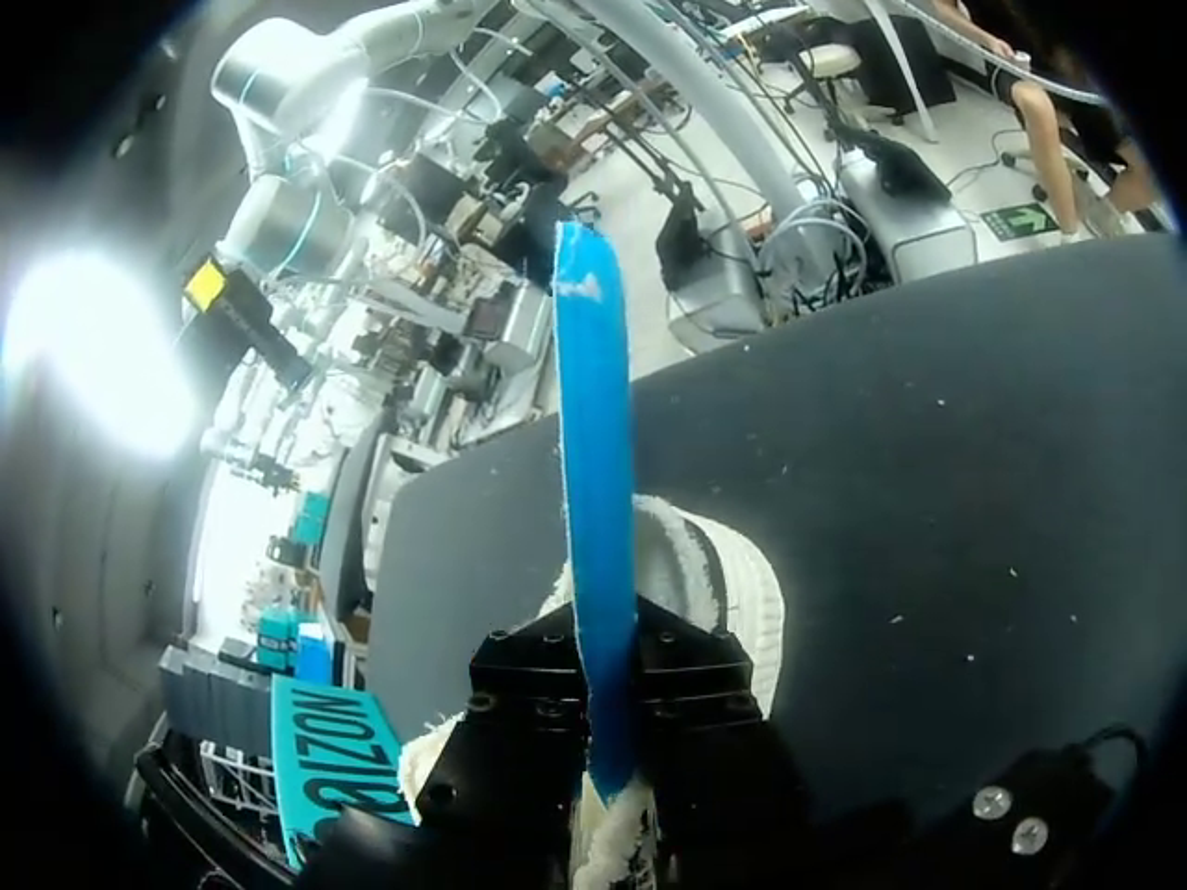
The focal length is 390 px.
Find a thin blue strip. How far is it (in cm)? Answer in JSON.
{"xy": [587, 279], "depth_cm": 6.7}
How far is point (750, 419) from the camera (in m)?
0.170
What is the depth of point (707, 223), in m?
0.870
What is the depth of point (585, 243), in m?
0.067
